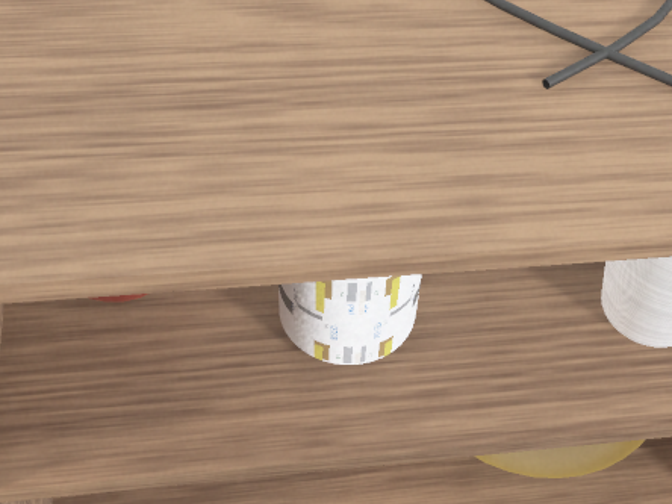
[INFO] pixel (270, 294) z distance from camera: 58.7 centimetres
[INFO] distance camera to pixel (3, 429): 53.6 centimetres
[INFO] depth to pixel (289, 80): 46.3 centimetres
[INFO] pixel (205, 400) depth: 54.7 centimetres
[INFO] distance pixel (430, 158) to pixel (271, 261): 8.1 centimetres
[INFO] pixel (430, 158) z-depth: 43.9 centimetres
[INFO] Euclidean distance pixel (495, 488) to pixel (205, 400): 23.1 centimetres
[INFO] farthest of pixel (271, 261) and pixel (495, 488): pixel (495, 488)
